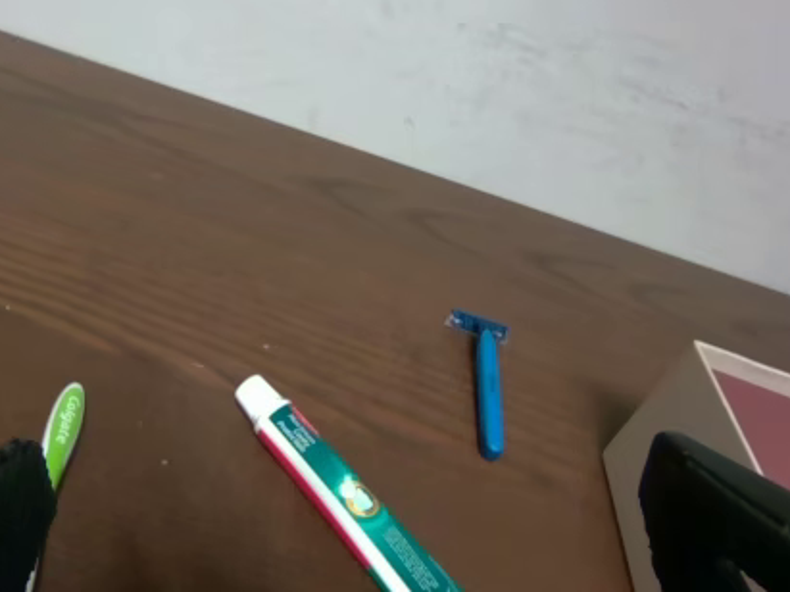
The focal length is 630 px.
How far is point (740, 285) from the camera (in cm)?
62.1
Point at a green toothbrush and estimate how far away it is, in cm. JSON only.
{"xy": [60, 439], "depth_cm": 25.6}
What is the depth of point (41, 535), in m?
0.10
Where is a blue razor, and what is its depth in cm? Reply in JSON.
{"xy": [491, 331], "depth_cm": 40.5}
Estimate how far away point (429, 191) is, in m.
0.58
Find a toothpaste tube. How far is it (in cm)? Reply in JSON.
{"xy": [385, 546], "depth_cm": 25.4}
